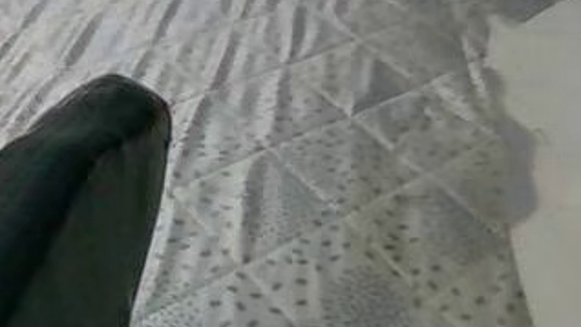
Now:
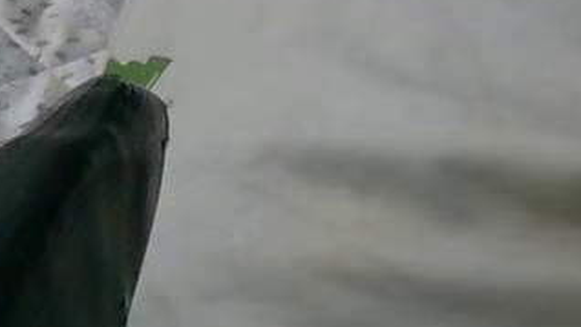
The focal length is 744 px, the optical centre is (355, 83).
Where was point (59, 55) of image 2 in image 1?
[431, 285]
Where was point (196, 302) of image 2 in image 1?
out of view
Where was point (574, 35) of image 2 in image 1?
out of view
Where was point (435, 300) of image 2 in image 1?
out of view
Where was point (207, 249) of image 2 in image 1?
out of view
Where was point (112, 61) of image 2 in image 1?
out of view
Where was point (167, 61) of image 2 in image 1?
out of view
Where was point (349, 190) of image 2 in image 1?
out of view
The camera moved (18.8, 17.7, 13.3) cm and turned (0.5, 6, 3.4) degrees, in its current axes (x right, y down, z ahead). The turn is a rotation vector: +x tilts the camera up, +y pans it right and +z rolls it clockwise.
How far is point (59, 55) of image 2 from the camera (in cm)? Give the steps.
Same point in image 1: (431, 285)
Lens distortion: small
Without the rotation = (431, 285) rotated by (-0.5, -6, -3.4) degrees = (365, 288)
Shift in x = 365 − 59 = 306 px
Pixels from centre = 365 − 355 = 10 px
Depth = (focal length × move right − pixels from centre × move ahead) / shift = (744 × 18.8 − 10 × 13.3) / 306 = (13987.2 − 133) / 306 = 13854.2 / 306 = 45.3 cm
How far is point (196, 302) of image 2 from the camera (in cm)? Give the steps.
Same point in image 1: out of view, so can't triangulate
Depth ≈ 20.3 cm
